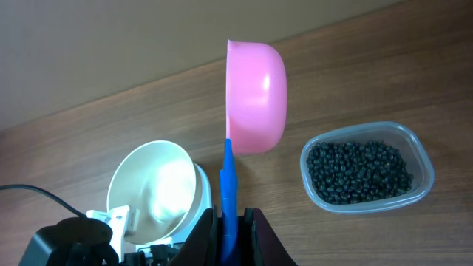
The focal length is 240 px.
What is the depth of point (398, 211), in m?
0.355
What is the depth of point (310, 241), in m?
0.375
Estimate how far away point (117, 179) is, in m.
0.430
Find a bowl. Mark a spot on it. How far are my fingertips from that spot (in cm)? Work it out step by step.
Where the fingertips would meet: pixel (233, 220), depth: about 9.5 cm
Bowl: pixel (388, 132), depth: about 35.2 cm
Ahead = object depth - fingertip depth = 35.2 - 9.5 = 25.7 cm
Right of the fingertips: about 22.9 cm
Down from the fingertips: about -3.5 cm
Total distance = sqrt(ahead^2 + right^2 + down^2) = sqrt(25.7^2 + 22.9^2 + (-3.5)^2) = 34.6 cm
